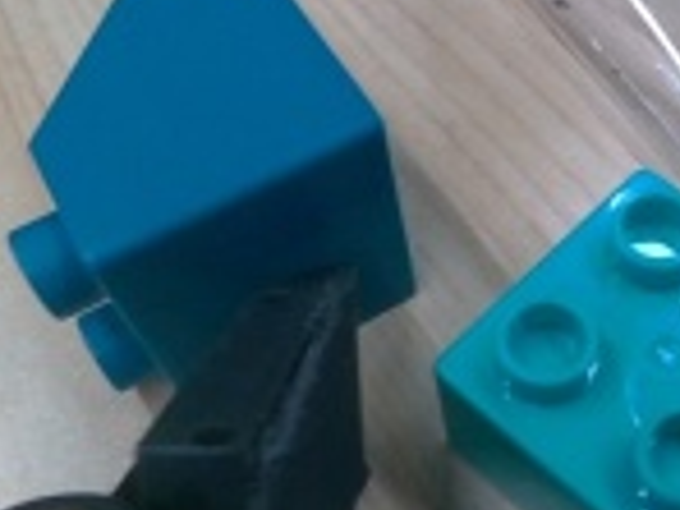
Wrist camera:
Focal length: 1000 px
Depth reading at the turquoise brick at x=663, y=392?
87 millimeters

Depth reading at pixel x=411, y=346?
115 millimeters

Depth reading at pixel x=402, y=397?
112 millimeters

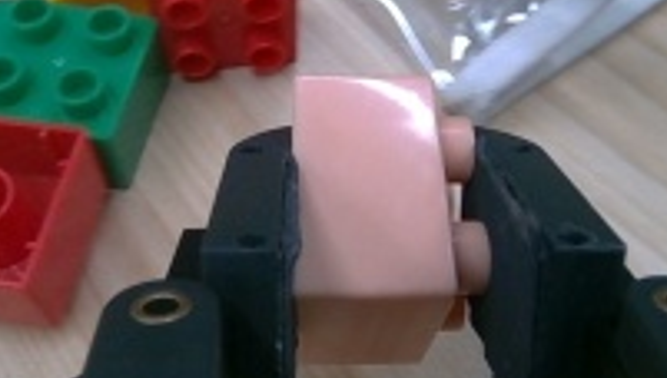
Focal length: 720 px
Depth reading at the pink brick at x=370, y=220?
90 millimeters

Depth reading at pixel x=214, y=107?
162 millimeters

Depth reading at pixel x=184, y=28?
148 millimeters

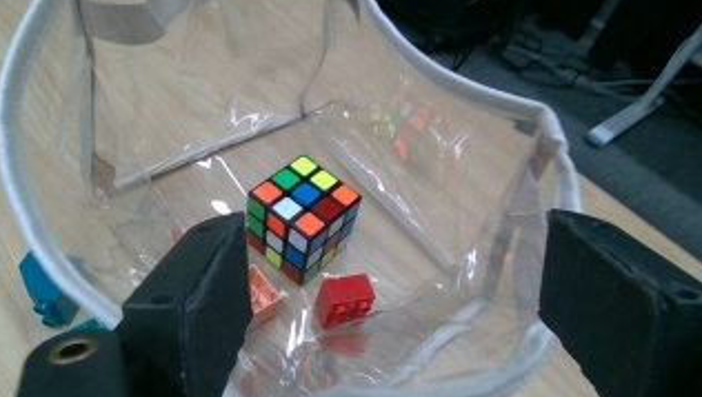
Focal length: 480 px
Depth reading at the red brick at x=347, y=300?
307 millimeters

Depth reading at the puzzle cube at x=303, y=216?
313 millimeters

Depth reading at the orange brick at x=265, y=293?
316 millimeters

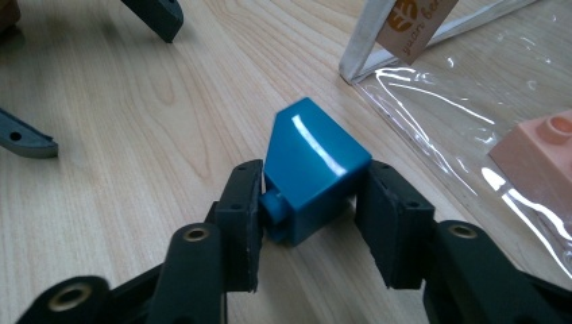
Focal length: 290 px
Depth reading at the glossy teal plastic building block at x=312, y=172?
78 millimeters

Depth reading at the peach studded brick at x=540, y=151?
101 millimeters

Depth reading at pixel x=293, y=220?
77 millimeters

